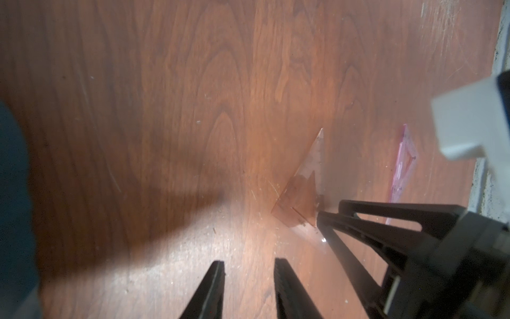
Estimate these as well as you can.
Robot, how far forward along the approach axis is the pink set square seen at (403,165) from your fingertips in millimetres? Answer in JSON.
Answer: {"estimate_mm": 152}
How far do I shift left or right to line up with the pink set square seen at (403,165) in millimetres? Answer in JSON. Count left as positive.
Answer: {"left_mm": -207}
